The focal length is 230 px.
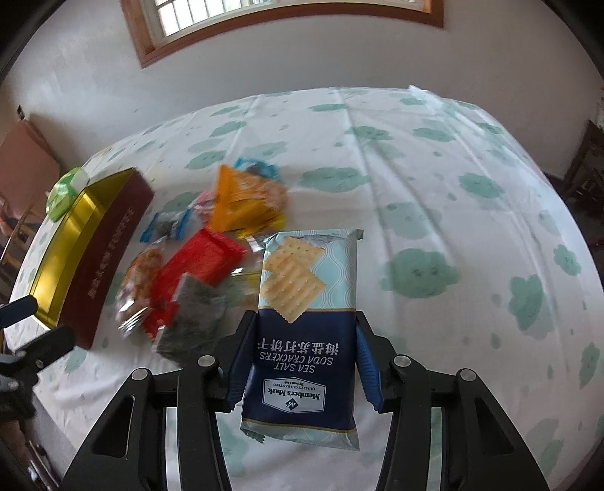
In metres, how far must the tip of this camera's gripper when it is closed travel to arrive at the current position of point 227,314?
0.07

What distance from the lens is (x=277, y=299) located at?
11.5 cm

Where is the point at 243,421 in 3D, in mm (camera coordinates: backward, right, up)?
(-87, -28, -78)

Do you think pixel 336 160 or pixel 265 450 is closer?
pixel 265 450

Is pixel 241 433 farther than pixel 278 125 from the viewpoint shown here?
No

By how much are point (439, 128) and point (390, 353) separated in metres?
0.38

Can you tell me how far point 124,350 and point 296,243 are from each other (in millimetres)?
189

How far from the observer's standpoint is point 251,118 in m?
0.36

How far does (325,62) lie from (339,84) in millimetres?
135

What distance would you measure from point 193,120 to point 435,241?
1.713 feet

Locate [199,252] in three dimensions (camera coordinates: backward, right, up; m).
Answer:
(-0.186, -0.089, 0.003)

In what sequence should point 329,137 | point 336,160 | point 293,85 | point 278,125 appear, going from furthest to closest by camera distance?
1. point 293,85
2. point 278,125
3. point 329,137
4. point 336,160

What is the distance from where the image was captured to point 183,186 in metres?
0.27

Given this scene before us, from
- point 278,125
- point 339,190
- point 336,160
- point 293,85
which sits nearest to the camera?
point 339,190

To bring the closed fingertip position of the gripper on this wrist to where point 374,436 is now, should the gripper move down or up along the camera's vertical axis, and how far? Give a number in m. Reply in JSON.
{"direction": "down", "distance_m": 0.076}

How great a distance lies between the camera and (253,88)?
0.93m

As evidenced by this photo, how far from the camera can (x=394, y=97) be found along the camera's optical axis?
1.217 feet

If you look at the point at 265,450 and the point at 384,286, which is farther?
the point at 384,286

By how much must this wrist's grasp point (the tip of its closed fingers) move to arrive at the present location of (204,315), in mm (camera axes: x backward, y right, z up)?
(-11, -66, -2)

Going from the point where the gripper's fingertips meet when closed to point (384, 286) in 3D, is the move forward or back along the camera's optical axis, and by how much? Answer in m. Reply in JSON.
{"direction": "forward", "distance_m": 0.035}

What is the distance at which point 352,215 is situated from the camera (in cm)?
20.4

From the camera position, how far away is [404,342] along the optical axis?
140 mm

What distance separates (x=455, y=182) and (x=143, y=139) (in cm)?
65.8

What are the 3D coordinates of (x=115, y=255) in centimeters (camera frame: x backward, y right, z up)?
(-20.6, -21.7, 0.1)

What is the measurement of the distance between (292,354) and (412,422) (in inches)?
2.52

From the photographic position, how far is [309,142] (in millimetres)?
283

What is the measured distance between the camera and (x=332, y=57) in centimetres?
76.7
